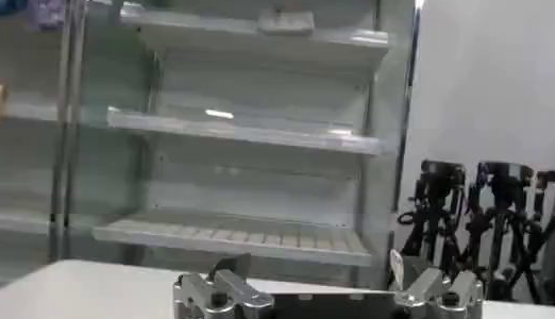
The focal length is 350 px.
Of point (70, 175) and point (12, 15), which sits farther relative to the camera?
point (12, 15)

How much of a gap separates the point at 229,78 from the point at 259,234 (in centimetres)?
69.8

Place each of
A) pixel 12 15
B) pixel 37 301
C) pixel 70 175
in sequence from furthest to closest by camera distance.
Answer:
pixel 12 15, pixel 70 175, pixel 37 301

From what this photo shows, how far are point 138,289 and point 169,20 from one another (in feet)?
2.98

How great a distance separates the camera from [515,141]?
5.501 feet

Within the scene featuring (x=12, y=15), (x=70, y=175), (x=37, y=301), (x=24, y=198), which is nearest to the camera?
(x=37, y=301)

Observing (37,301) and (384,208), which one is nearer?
(37,301)

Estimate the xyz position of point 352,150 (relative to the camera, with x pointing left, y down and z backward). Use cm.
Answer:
(-24.6, -2.9, -113.2)

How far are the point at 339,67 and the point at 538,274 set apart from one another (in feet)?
3.90

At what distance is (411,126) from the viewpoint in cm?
167.9

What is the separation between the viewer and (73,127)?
3.466 ft

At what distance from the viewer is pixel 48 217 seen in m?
1.18

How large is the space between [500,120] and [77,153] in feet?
5.95

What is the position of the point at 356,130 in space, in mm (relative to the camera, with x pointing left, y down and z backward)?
(-353, -128, -1535)

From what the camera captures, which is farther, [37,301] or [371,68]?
[371,68]

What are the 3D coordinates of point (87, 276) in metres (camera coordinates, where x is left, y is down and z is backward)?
(0.323, 0.202, -0.614)

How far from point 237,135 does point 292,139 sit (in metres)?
0.17

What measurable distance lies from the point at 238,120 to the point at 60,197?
738 millimetres

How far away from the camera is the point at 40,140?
153.1 cm

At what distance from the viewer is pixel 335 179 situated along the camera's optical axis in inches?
58.59

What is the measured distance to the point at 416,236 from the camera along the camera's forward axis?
1320 millimetres

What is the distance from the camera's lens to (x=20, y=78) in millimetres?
1563

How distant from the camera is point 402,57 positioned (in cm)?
107.4
